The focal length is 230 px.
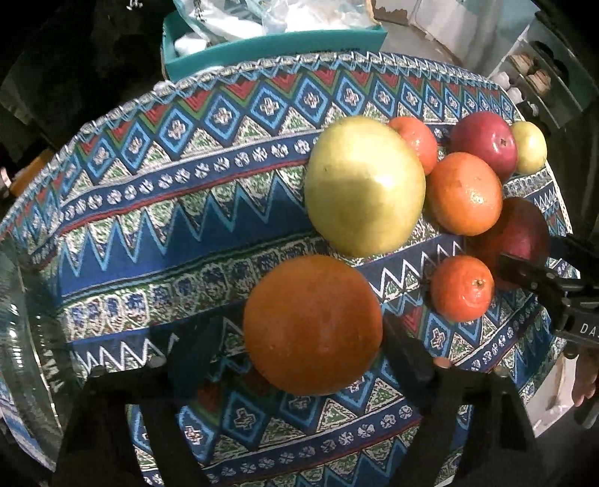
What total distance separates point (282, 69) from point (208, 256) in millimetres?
163

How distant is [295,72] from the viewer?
15.0cm

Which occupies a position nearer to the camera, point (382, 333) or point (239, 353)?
point (382, 333)

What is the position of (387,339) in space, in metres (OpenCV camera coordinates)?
(0.041, 0.040, 0.094)

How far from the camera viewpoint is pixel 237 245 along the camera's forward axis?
0.451ft

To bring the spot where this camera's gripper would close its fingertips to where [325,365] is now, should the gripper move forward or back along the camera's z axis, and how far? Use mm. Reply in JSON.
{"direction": "back", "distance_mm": 49}

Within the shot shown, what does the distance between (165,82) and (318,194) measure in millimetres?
307

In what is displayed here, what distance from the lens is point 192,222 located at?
0.136 metres

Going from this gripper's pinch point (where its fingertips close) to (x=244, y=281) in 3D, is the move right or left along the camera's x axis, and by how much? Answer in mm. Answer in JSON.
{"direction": "left", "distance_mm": 32}

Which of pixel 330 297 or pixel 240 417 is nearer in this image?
pixel 330 297

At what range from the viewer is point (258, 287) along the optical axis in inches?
3.87

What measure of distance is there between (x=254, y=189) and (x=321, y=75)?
120mm

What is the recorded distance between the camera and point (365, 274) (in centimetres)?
14.5

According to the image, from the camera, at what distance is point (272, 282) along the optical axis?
94 millimetres

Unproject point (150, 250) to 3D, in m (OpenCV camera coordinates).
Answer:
(-0.094, -0.001, 0.125)

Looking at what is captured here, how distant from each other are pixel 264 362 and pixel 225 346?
1.93 inches

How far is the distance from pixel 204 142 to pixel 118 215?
8.1 cm

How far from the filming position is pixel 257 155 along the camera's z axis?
150 millimetres

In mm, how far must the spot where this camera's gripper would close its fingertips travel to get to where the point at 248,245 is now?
50

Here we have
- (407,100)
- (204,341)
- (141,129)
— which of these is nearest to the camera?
(204,341)

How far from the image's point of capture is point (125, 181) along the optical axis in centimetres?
12.8

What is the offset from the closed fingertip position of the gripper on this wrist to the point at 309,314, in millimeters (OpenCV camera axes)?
(4, -12, -47)

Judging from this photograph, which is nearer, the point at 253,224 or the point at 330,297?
the point at 330,297

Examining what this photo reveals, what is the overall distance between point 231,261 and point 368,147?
0.323 feet

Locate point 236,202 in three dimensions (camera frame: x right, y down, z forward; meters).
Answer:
(-0.039, -0.032, 0.142)

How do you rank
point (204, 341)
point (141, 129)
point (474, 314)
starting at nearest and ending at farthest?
1. point (204, 341)
2. point (474, 314)
3. point (141, 129)

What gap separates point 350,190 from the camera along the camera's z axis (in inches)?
3.88
